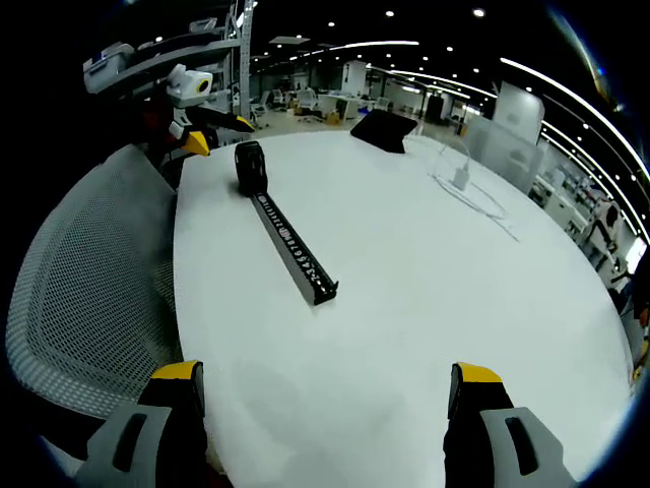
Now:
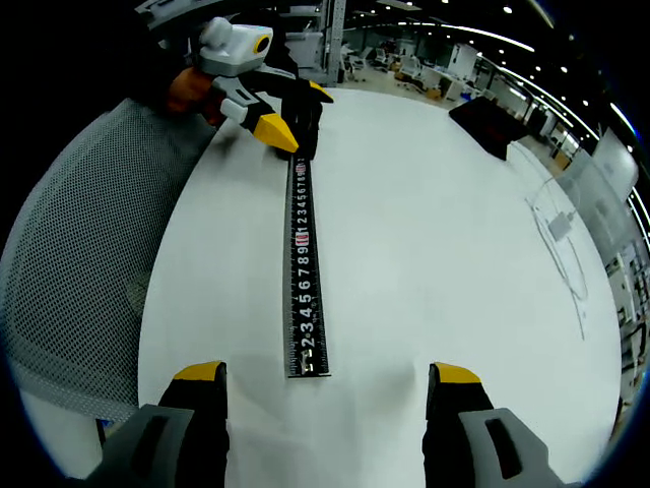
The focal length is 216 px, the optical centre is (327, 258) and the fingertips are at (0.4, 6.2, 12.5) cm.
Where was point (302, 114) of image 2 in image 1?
[240, 155]
